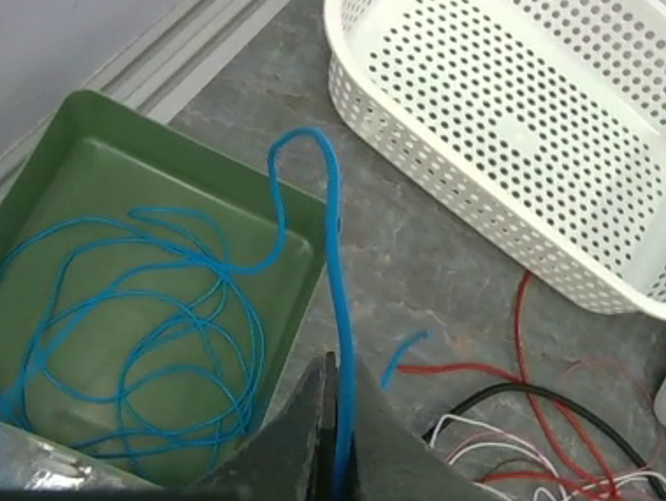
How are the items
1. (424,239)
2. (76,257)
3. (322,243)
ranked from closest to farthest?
1. (76,257)
2. (322,243)
3. (424,239)

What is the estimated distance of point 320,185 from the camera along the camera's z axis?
0.505 metres

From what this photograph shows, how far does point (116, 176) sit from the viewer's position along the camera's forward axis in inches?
18.14

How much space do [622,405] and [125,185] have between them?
0.398 m

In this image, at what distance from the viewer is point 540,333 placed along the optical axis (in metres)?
0.517

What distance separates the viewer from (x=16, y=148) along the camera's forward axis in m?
0.490

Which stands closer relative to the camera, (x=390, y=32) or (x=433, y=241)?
(x=433, y=241)

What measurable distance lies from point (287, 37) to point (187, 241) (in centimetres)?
18.7

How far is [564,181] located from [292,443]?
51.6 cm

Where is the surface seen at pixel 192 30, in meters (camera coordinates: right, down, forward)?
(-0.108, -0.169, 0.540)

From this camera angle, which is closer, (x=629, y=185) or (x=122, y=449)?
(x=122, y=449)

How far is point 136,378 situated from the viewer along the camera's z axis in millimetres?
424

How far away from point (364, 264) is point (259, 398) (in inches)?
4.88

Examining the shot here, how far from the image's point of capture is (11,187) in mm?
385

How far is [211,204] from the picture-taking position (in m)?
0.473

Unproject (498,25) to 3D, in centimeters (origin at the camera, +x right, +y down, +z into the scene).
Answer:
(14.2, -19.3, 59.6)

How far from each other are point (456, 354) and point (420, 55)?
0.798 ft

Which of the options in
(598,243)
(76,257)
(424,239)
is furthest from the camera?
(598,243)

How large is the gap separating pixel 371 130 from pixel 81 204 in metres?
0.203

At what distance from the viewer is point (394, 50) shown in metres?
0.557

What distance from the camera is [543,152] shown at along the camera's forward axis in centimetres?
56.9

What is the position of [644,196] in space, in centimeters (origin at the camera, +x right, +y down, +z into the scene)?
(26.5, -4.6, 58.1)

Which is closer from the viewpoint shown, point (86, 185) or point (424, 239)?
point (86, 185)
